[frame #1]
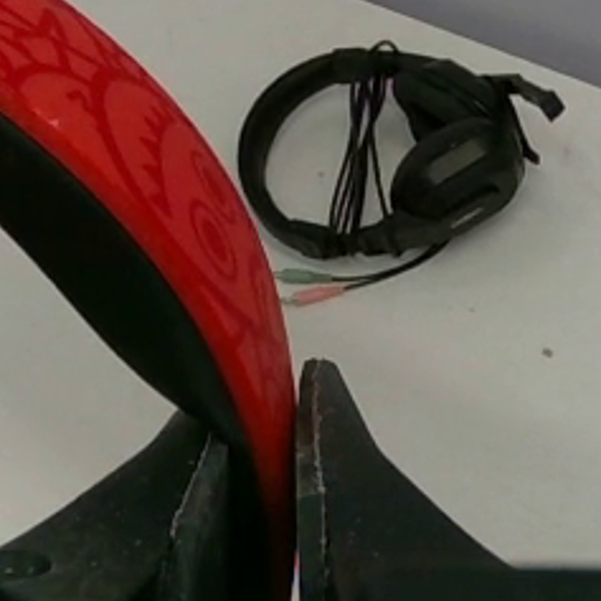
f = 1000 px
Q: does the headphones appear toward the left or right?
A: Right
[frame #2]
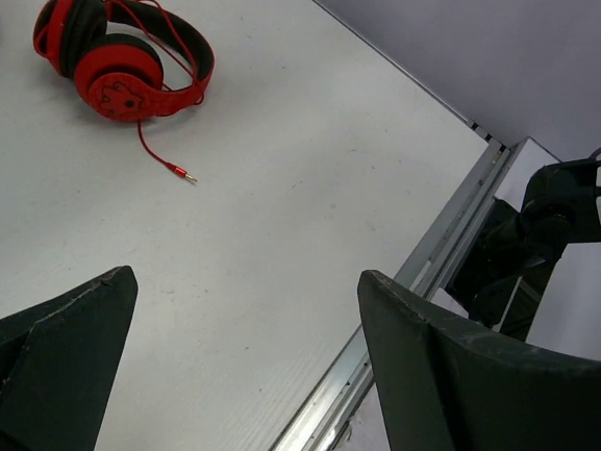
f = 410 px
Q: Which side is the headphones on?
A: Left
